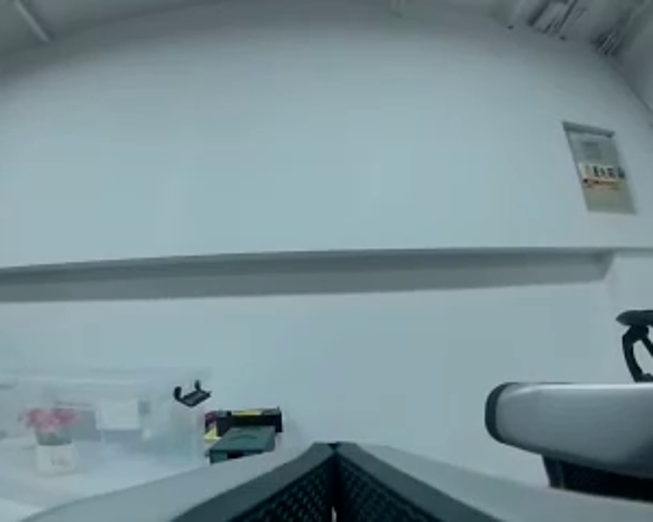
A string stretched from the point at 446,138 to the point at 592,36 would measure 1.75 metres.
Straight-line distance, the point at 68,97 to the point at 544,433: 2.39 metres.
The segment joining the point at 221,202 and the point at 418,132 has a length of 0.98 metres.
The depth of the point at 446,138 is 1.52 metres.
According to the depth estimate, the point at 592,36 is 1.76 metres from the camera.
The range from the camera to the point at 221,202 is 1.41 metres.
